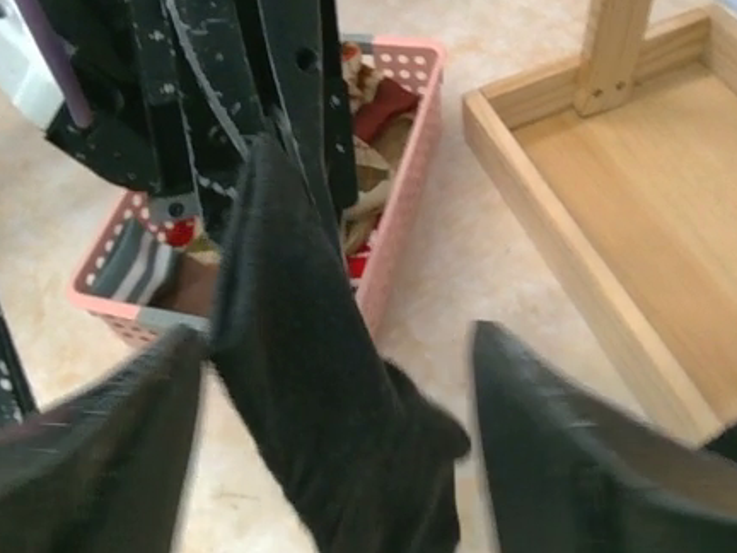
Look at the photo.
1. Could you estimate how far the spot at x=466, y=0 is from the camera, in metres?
0.754 m
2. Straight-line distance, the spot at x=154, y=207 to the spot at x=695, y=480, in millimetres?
227 mm
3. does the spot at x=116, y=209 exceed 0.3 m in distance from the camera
yep
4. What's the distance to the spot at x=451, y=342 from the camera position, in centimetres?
53.3 cm
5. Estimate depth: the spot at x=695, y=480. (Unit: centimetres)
7.6 cm
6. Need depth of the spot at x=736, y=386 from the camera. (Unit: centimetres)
47.8 cm
